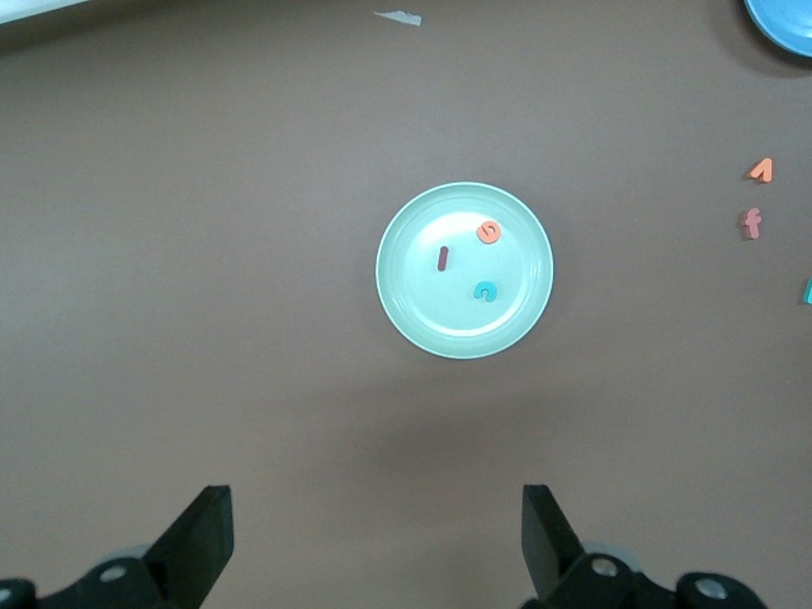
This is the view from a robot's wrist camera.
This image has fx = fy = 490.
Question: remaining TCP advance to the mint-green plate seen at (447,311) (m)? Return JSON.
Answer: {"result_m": 0.412}

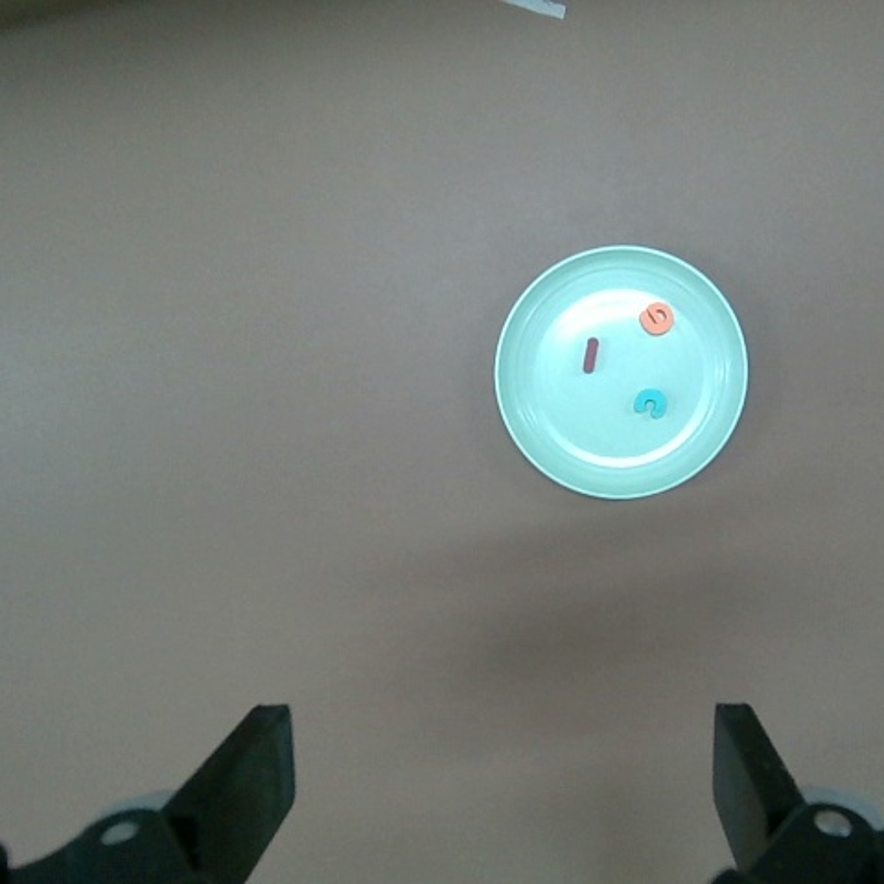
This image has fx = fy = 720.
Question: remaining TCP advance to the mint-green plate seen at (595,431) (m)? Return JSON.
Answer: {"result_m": 0.423}

